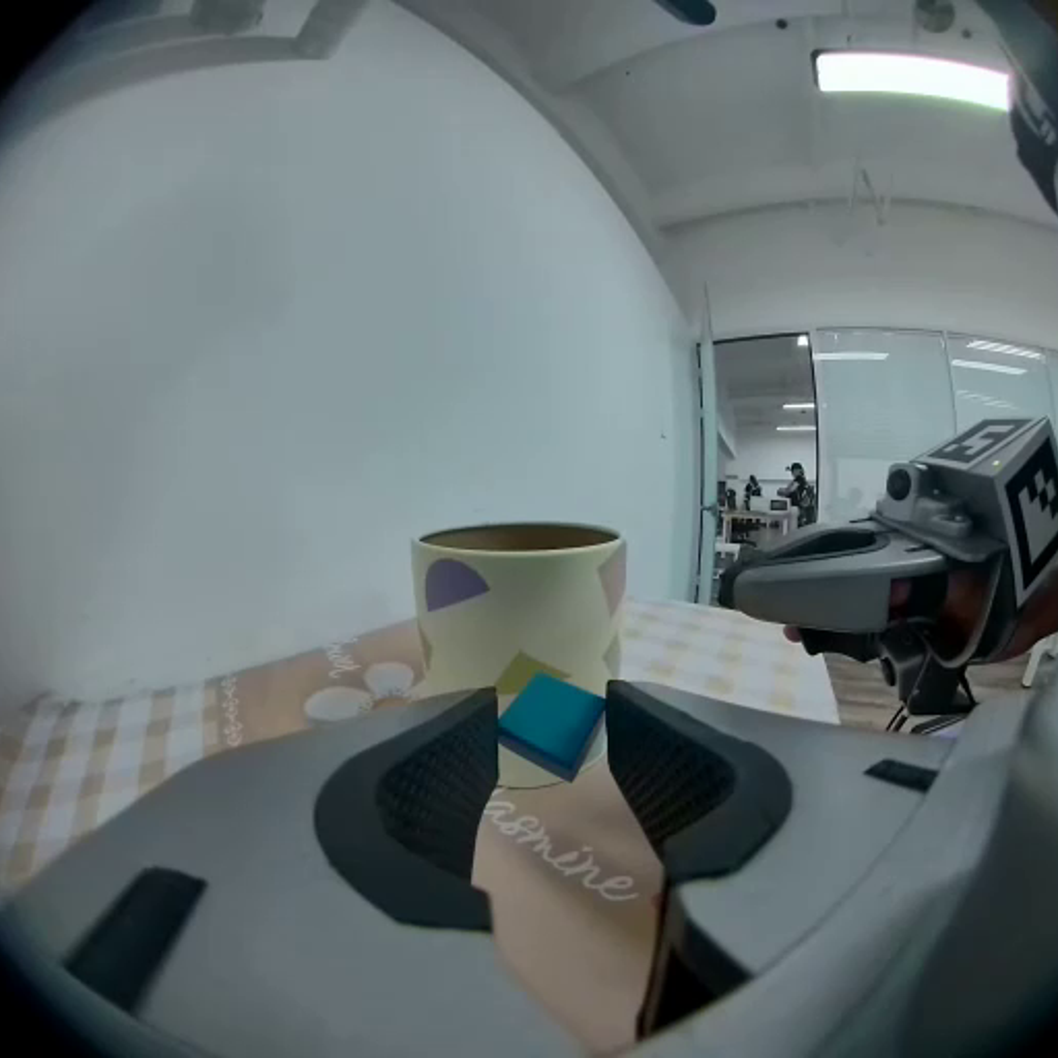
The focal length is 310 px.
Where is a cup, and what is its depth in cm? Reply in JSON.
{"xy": [521, 600], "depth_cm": 17.9}
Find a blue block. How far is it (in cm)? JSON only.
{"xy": [548, 726], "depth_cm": 10.4}
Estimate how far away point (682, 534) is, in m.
2.040
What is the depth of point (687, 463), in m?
2.069
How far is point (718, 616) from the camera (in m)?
0.507
